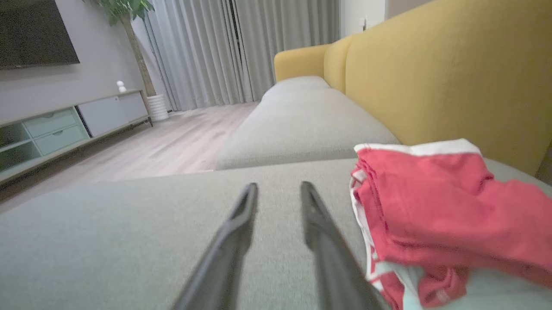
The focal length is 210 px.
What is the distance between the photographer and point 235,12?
3149 mm

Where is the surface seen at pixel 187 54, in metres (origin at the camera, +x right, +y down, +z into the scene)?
(-1.461, -1.963, 3.471)

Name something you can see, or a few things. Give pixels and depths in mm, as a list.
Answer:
- low cabinet (65, 125): 1794 mm
- garment (439, 215): 161 mm

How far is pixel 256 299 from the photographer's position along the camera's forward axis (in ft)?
0.608

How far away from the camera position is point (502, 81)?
0.416 meters

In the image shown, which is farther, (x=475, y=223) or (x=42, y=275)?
(x=42, y=275)

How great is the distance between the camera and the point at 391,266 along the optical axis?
6.73 inches

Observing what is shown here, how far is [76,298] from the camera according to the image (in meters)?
0.208

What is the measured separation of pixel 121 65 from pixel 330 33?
9.911ft

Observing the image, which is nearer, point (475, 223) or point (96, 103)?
point (475, 223)

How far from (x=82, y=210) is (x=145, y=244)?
21.4 centimetres

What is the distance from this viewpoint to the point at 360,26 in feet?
6.691

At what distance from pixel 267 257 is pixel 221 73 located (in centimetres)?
388.0

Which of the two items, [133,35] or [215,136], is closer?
[215,136]

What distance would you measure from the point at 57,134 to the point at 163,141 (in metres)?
0.827

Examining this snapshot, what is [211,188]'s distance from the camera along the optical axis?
378mm

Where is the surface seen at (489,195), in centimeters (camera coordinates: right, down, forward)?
(20.2, 2.2, 19.3)

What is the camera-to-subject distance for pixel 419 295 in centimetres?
15.3
